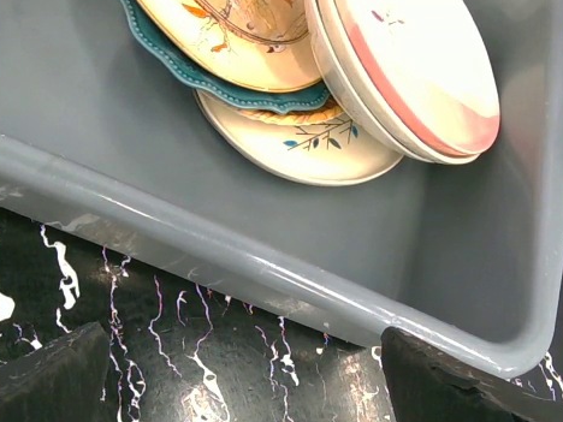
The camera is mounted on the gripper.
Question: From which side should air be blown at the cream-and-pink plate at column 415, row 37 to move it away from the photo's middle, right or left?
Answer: left

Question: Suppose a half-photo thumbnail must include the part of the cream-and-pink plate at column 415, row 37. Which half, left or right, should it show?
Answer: right

